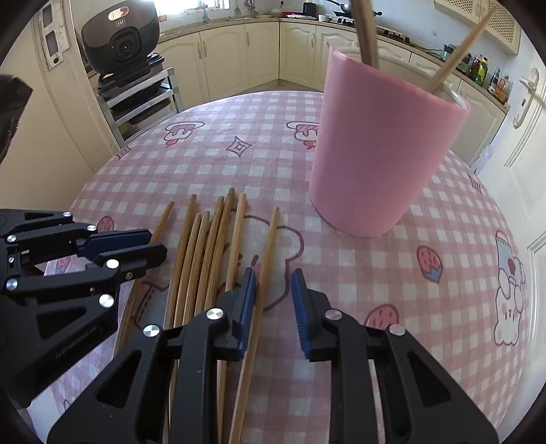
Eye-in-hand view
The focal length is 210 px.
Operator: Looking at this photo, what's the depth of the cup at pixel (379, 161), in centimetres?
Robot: Around 8.8 cm.
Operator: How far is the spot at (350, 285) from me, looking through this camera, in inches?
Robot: About 4.8 in from the camera.
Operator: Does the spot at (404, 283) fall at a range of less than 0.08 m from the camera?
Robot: no
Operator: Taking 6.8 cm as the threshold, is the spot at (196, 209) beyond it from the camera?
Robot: yes
